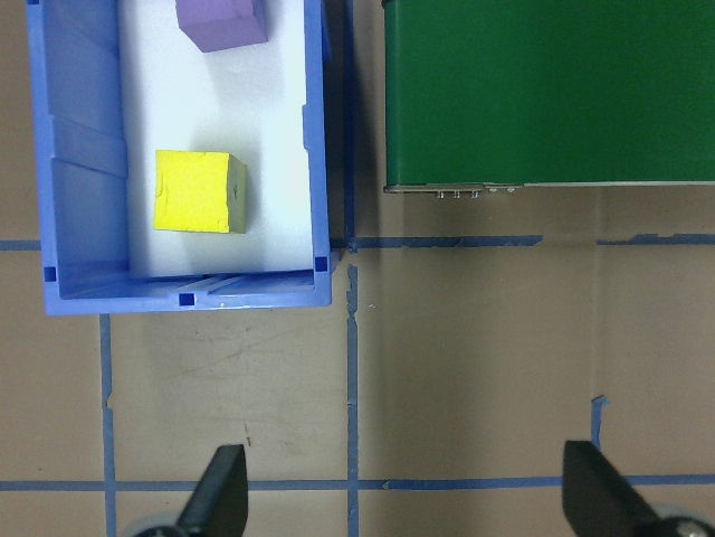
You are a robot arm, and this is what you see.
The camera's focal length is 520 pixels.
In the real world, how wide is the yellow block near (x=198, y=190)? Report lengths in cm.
Approx. 7.4 centimeters.

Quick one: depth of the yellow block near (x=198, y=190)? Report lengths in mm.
Approx. 404 millimeters.

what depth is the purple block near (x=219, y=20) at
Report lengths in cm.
Approx. 40.5 centimeters.

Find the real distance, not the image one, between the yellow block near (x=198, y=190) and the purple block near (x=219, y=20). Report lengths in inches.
Approx. 5.3 inches.

